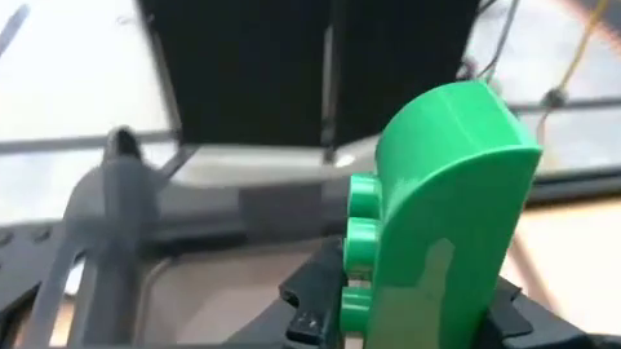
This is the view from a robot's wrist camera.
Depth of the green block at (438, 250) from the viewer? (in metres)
0.062 metres
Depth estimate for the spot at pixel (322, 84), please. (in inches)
52.8 inches
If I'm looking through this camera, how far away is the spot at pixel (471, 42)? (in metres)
2.110 metres
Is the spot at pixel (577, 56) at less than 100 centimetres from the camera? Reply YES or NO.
NO
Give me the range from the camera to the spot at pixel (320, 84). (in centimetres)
133.9 centimetres
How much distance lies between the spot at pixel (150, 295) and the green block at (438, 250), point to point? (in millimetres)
228 millimetres
